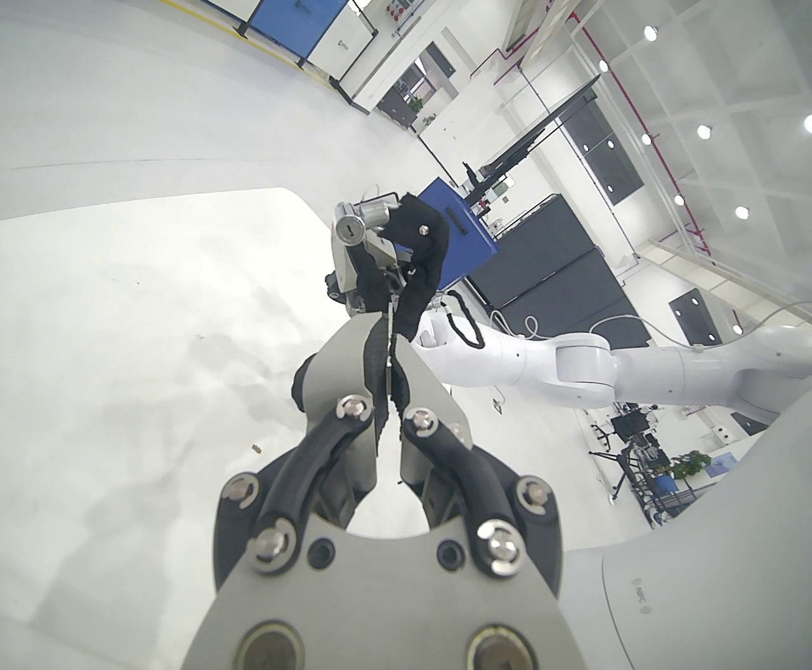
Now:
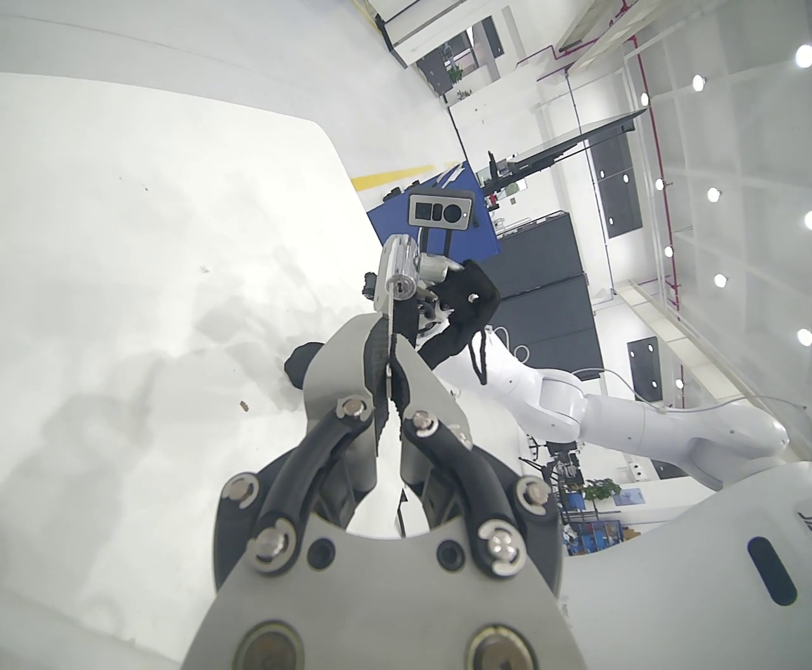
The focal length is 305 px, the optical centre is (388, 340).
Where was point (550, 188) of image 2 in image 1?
[538, 176]
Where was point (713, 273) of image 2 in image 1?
[732, 207]
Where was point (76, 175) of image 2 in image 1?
[78, 286]
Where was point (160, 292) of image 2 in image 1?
[164, 365]
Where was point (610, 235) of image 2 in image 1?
[613, 202]
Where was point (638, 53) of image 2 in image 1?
[582, 27]
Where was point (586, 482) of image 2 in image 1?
[672, 461]
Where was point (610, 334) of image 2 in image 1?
[647, 299]
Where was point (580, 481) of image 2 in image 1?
[665, 461]
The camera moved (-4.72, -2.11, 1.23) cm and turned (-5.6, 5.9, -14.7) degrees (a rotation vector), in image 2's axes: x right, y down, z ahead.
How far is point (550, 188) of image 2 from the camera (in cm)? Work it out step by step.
Same point in image 1: (538, 176)
Lens distortion: small
Corrected for the turn = (538, 176) rotated by (5.6, -5.9, 14.7) degrees = (547, 186)
Parallax in x = 547 - 550 = -3 px, too small to triangulate
Depth: about 553.7 cm
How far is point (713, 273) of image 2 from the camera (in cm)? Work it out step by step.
Same point in image 1: (732, 207)
Lens distortion: too large to triangulate
Depth: about 462.2 cm
